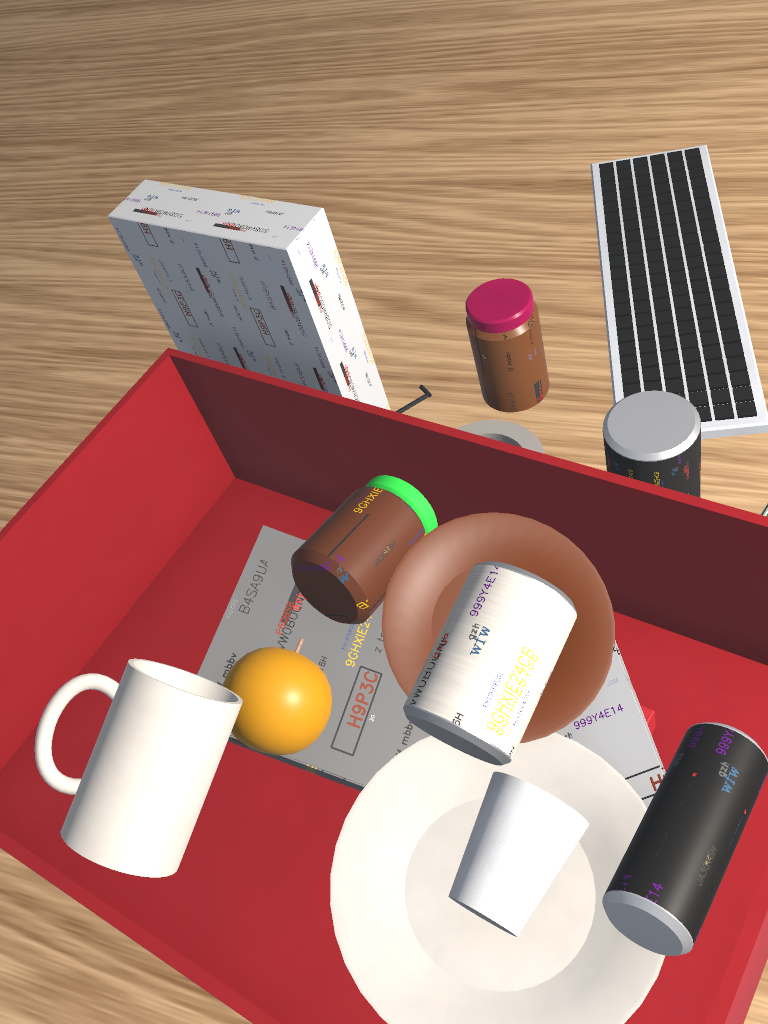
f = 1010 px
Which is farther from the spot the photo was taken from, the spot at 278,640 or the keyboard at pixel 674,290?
the keyboard at pixel 674,290
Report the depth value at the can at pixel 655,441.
77.0 cm
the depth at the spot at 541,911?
62.4 cm
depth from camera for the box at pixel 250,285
79.5 cm
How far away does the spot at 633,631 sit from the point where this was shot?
79.5 cm
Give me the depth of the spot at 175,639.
89.8 cm
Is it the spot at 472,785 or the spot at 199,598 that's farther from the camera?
the spot at 199,598
